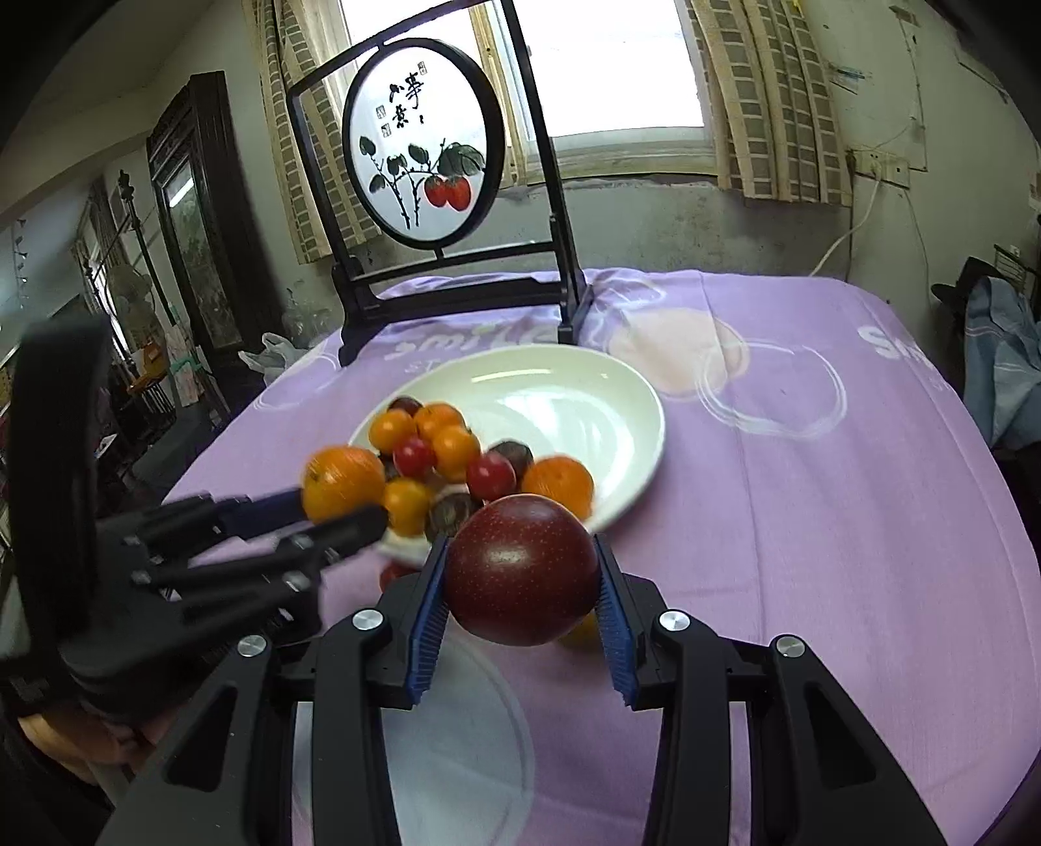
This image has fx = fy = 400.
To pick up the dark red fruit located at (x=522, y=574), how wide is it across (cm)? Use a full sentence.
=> Width-wise, the dark red fruit located at (x=522, y=574) comes in at 3.9 cm.
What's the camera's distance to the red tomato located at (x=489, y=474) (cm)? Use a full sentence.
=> The red tomato located at (x=489, y=474) has a depth from the camera of 23.7 cm.
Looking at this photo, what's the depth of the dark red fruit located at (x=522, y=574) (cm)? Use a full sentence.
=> The z-distance from the camera to the dark red fruit located at (x=522, y=574) is 9.0 cm.
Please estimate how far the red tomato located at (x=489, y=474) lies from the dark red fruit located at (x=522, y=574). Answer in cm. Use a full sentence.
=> The 3D distance between the red tomato located at (x=489, y=474) and the dark red fruit located at (x=522, y=574) comes to 14.9 cm.
